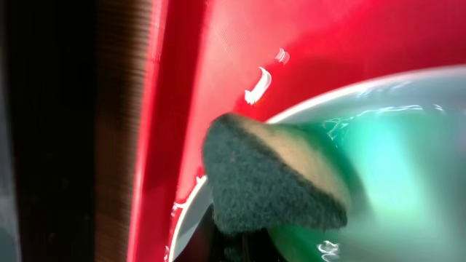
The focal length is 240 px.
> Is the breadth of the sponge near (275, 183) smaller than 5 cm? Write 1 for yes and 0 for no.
1
